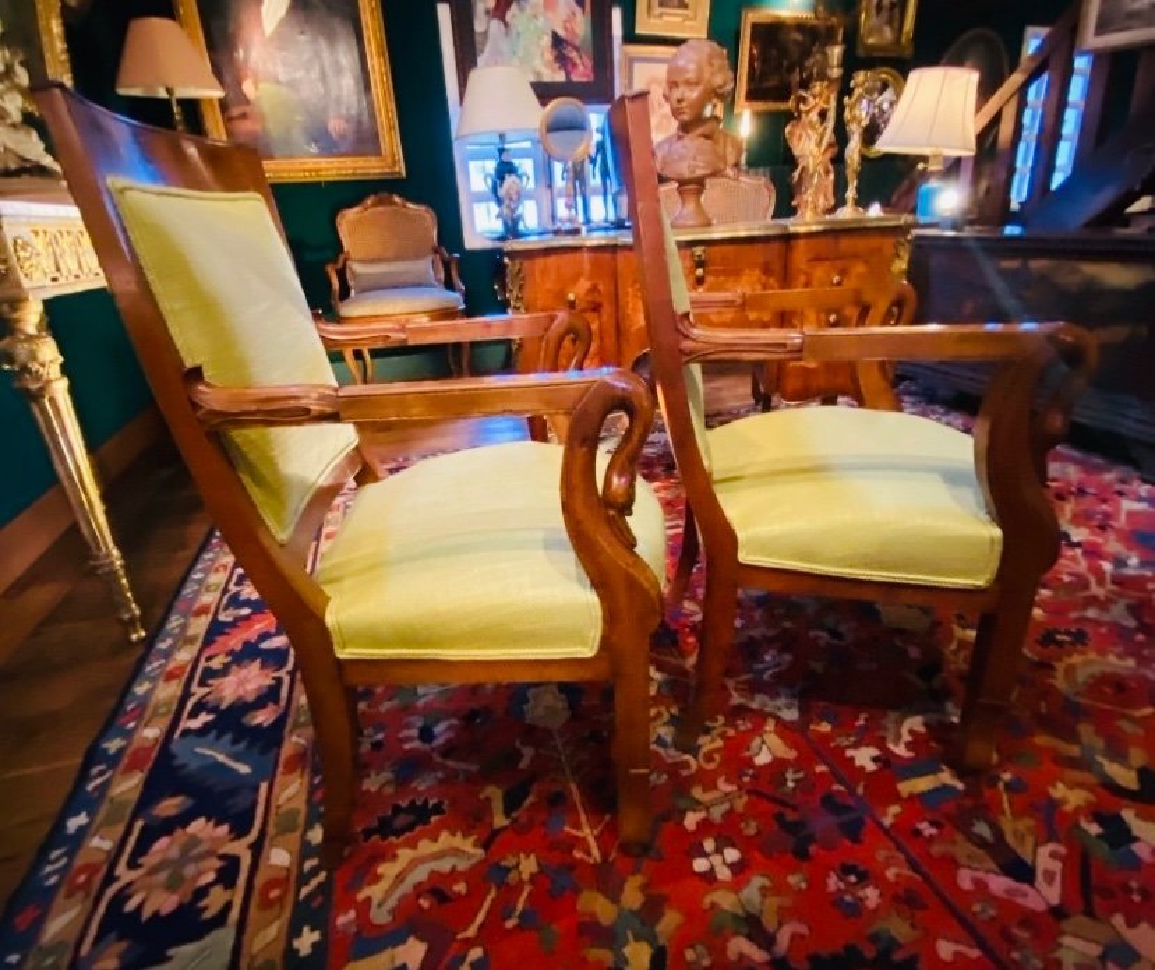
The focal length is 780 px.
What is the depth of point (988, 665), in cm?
102.9
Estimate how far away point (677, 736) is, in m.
1.177
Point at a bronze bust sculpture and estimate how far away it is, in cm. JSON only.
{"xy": [698, 115], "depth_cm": 205.7}
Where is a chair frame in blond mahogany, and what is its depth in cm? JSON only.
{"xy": [375, 404], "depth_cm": 85.3}
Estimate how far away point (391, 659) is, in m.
0.928
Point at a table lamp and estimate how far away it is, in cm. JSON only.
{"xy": [498, 123], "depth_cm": 264.9}
